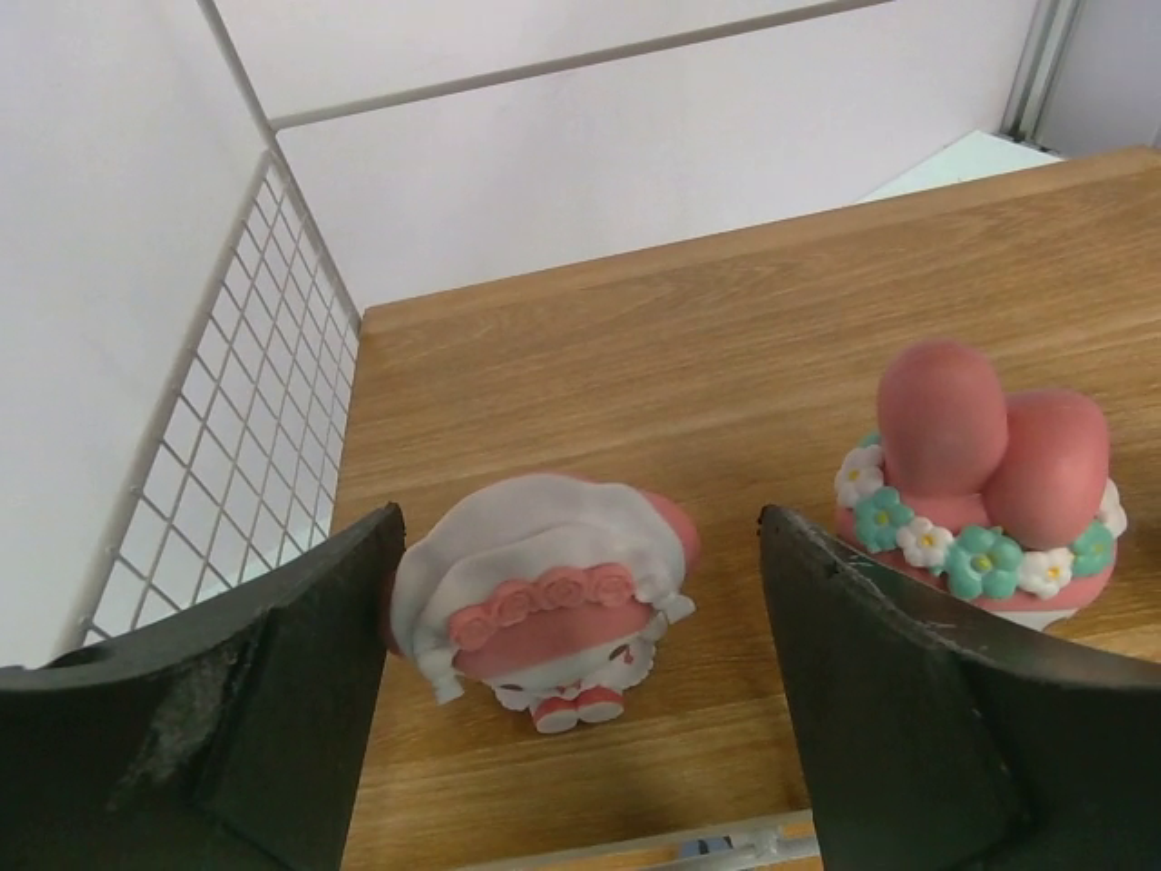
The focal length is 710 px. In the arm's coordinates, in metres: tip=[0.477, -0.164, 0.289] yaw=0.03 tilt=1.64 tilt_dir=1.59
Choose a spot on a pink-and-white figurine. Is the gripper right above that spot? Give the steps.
Pink-and-white figurine: pixel (541, 599)
Where the gripper would land: (598, 593)
Gap right in the image ≈ -0.001 m
Gap up in the image ≈ -0.032 m
Image right, in the arm's axes = (cos(yaw), sin(yaw)) = (cos(0.03), sin(0.03)) = (1.000, 0.030)
Image up, in the arm's axes = (-sin(yaw), cos(yaw)) = (-0.030, 1.000)
Move = gap right × image right + gap up × image up = -0.001 × (1.000, 0.030) + (-0.032) × (-0.030, 1.000) = (0.000, -0.032) m
Target = tip + move = (0.477, -0.164) + (0.000, -0.032) = (0.477, -0.196) m
Length of the move = √(0.000² + (-0.032)²) = 0.032 m
Lined up (within 0.02 m)? 0.032 ≥ 0.02, so no
